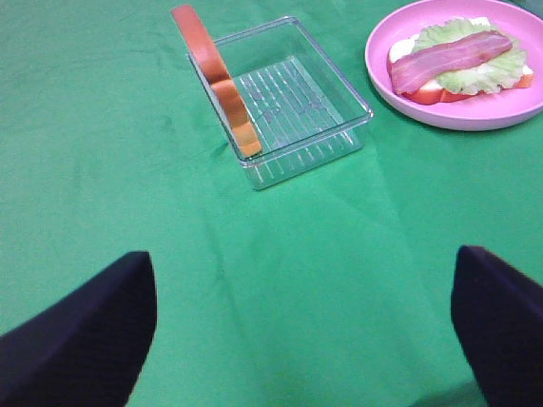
(1) Pulling the plate at pixel (480,112) toward the side edge of the photo it's farthest from: right or left?
Solution: Left.
(2) If the robot kept only the right half of the image, would the sandwich still be visible?
Solution: Yes.
